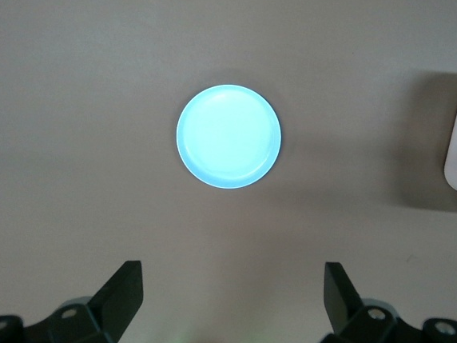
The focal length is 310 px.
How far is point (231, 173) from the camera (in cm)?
58.0
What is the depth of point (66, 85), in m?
0.548
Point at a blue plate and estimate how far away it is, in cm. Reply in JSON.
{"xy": [228, 126], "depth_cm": 56.2}
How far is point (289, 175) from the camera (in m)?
0.587
